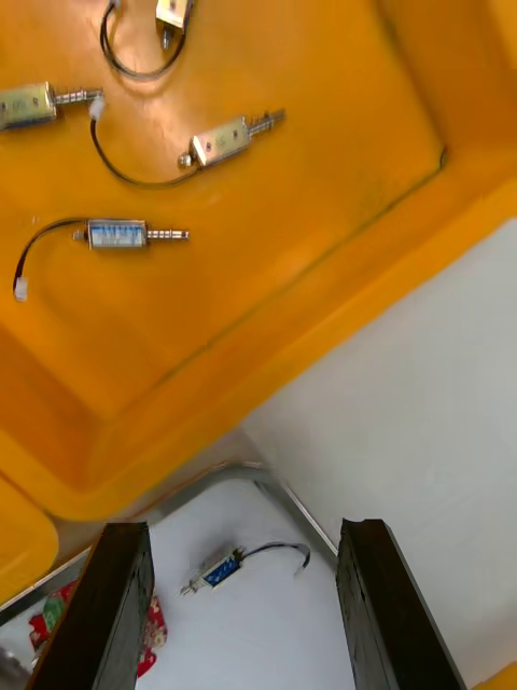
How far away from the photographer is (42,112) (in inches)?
7.88

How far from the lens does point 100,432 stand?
0.25m

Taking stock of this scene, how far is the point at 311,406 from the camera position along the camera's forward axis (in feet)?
0.95

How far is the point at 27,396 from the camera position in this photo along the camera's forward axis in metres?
0.22

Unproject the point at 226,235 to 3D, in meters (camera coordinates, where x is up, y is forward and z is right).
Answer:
(0.057, 0.245, -0.012)

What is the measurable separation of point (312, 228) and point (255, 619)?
0.981 feet

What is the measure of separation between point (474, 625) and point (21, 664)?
1.256 ft

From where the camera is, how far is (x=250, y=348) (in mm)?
225

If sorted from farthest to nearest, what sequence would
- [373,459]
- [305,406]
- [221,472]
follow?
[373,459] > [305,406] > [221,472]

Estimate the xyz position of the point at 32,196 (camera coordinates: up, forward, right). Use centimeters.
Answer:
(7.3, 22.3, -11.4)

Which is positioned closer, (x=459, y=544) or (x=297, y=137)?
(x=297, y=137)

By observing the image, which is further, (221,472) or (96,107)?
(221,472)

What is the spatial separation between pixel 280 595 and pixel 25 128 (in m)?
0.36

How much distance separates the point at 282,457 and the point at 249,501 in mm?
39

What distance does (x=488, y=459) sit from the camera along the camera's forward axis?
0.33m

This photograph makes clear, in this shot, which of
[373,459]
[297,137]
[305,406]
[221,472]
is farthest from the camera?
[373,459]

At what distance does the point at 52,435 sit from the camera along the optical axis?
21.9 cm

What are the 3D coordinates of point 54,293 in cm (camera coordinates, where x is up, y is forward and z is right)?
(2.3, 23.9, -11.0)

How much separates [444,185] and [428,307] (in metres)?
0.08

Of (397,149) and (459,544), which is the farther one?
(459,544)

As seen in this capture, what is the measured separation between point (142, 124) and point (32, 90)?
0.05 meters

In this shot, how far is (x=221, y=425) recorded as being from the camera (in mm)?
206

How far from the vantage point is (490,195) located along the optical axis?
0.20 m
